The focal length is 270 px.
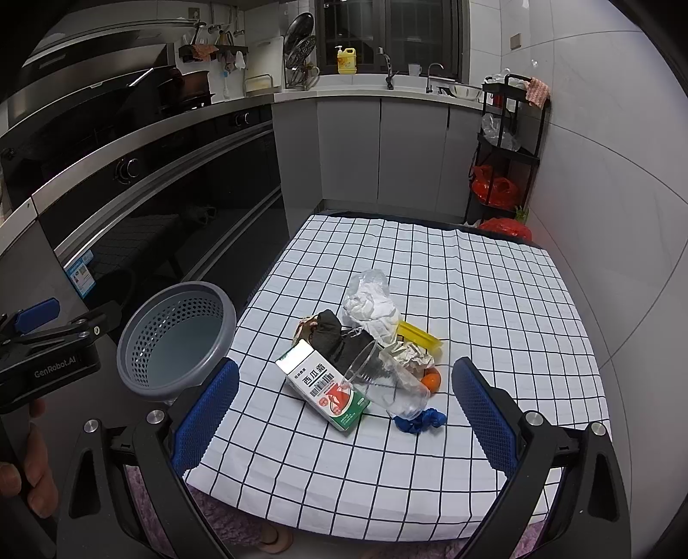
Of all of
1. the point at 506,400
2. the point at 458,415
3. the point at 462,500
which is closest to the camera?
the point at 506,400

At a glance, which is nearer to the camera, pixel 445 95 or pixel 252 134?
pixel 252 134

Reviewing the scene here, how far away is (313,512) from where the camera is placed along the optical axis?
0.733ft

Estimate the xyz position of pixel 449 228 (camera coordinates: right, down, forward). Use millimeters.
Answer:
(282, -172, 653)

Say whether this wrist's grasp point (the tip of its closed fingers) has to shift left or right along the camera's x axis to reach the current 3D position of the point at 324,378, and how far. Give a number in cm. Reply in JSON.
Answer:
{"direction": "left", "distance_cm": 2.6}

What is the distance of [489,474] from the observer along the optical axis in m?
0.239

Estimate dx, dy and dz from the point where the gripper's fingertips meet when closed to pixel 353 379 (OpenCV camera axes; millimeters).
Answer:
(12, 82, 223)

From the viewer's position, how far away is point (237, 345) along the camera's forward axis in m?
0.403

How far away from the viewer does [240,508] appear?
22.0 cm

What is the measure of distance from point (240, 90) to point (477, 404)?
1.936 m

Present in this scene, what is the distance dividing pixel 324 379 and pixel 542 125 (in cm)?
116.1

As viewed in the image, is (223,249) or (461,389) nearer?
(461,389)

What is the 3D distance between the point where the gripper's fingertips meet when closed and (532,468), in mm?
98

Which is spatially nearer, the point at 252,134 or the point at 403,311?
the point at 403,311

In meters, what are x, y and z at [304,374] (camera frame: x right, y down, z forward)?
(-0.050, 0.101, 0.315)

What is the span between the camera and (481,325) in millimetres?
422

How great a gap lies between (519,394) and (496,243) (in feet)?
1.410

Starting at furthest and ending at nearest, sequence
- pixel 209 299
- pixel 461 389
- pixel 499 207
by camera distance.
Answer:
pixel 499 207
pixel 209 299
pixel 461 389

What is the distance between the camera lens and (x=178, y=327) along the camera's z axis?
1.717 feet

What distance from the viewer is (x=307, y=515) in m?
0.221

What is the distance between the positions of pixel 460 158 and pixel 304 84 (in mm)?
1194

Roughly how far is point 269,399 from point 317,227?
0.454 metres

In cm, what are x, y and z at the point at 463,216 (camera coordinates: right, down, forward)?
(70.5, -45.5, 140.4)

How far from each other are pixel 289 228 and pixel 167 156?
790 millimetres

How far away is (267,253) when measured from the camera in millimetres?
1070

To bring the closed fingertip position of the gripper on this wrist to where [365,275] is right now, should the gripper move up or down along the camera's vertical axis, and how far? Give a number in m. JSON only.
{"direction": "up", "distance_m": 0.066}

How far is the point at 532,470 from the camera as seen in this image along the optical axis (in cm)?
4.3
